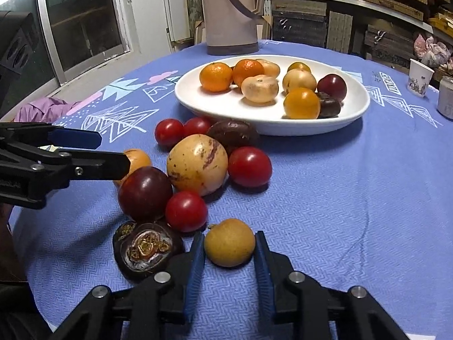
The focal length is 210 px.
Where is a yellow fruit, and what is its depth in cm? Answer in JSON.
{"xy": [230, 243], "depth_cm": 10.7}
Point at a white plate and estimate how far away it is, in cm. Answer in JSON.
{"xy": [224, 105], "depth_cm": 24.8}
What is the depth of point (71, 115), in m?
0.33
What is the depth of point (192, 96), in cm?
25.9
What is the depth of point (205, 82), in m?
0.26
